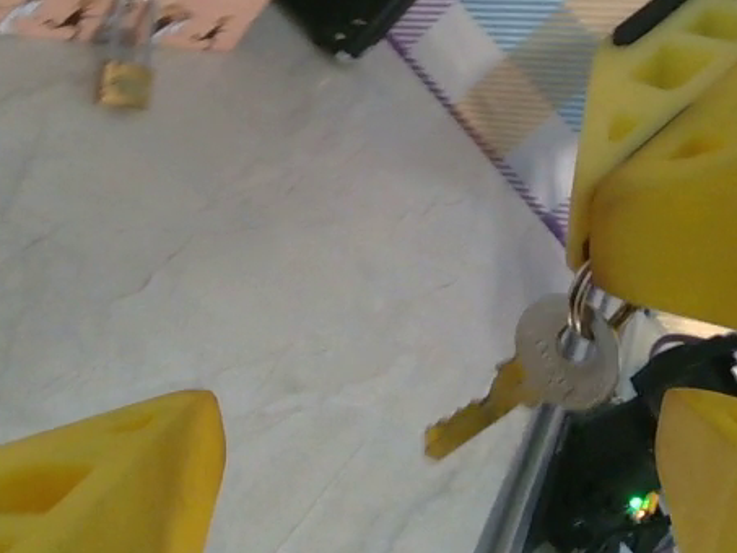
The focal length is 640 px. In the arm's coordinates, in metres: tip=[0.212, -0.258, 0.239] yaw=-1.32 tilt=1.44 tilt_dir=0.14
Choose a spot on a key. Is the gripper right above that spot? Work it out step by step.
Key: at (550, 368)
Where the gripper would land: (440, 425)
Offset right in the image ≈ 0.005 m
Offset up in the image ≈ 0.002 m
Image right, in the arm's axes = (cos(yaw), sin(yaw)) = (cos(-1.32), sin(-1.32)) = (0.248, -0.969)
Image up, in the arm's axes = (-sin(yaw), cos(yaw)) = (0.969, 0.248)
Move = offset right × image right + offset up × image up = 0.005 × (0.248, -0.969) + 0.002 × (0.969, 0.248) = (0.003, -0.004) m
New position = tip + move = (0.212, -0.258) + (0.003, -0.004) = (0.215, -0.262) m
Distance to move = √(0.003² + (-0.004)²) = 0.005 m
Lined up (within 0.02 m)? 0.005 < 0.02, so yes
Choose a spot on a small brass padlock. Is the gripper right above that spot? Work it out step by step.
Small brass padlock: at (124, 83)
Where the gripper would land: (440, 425)
Offset right in the image ≈ -0.084 m
Offset up in the image ≈ 0.291 m
Image right, in the arm's axes = (cos(yaw), sin(yaw)) = (cos(-1.32), sin(-1.32)) = (0.248, -0.969)
Image up, in the arm's axes = (-sin(yaw), cos(yaw)) = (0.969, 0.248)
Move = offset right × image right + offset up × image up = -0.084 × (0.248, -0.969) + 0.291 × (0.969, 0.248) = (0.261, 0.154) m
New position = tip + move = (0.212, -0.258) + (0.261, 0.154) = (0.473, -0.104) m
Distance to move = √(0.261² + 0.154²) = 0.303 m
Lined up (within 0.02 m)? 0.303 ≥ 0.02, so no
